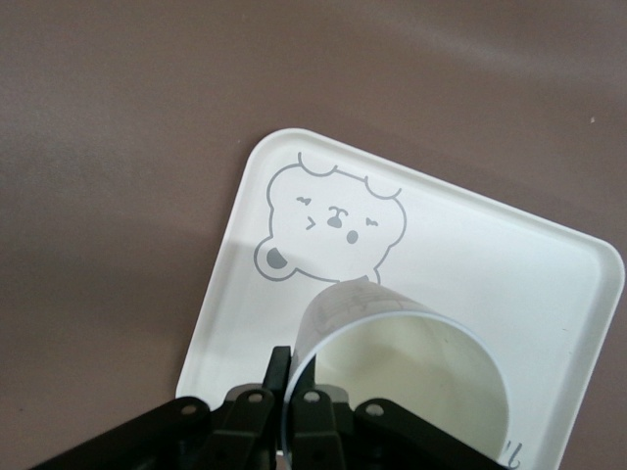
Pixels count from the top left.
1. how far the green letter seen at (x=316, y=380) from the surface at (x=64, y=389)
Green letter not visible
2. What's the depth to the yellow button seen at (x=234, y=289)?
No yellow button in this image
